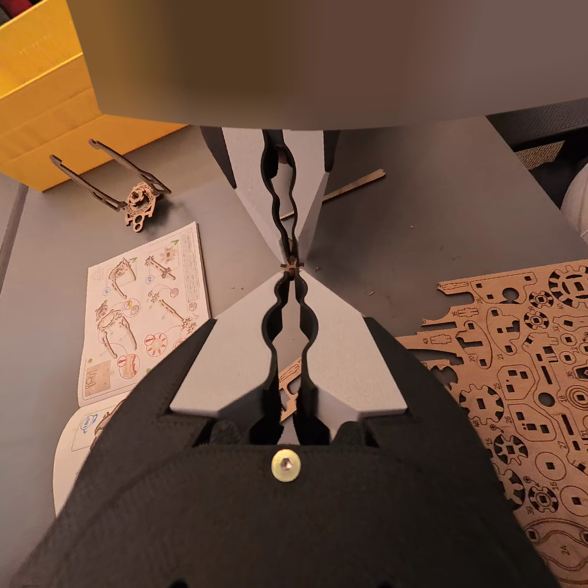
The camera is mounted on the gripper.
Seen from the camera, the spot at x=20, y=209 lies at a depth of 37.1 centimetres.
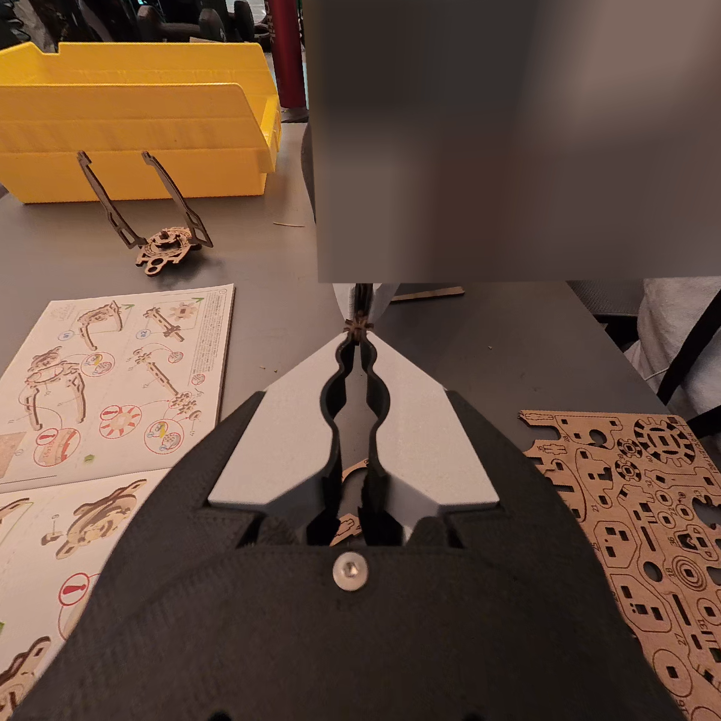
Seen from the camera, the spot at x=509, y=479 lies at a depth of 6.9 centimetres.
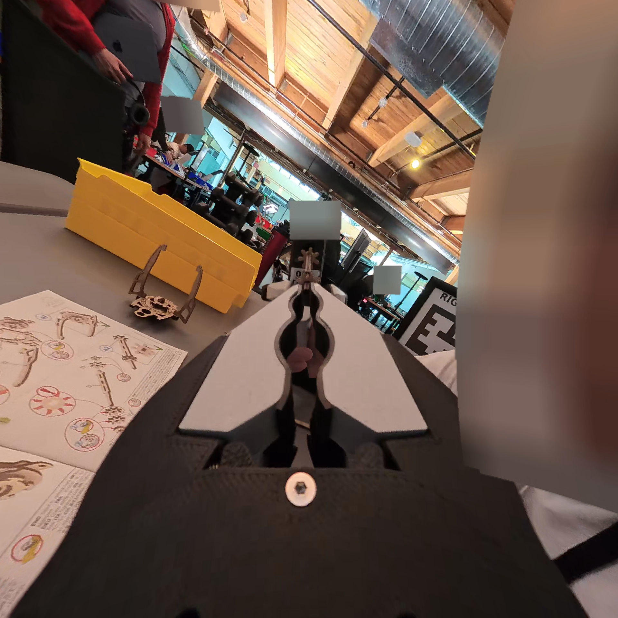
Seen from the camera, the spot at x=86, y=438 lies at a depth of 16.1 centimetres.
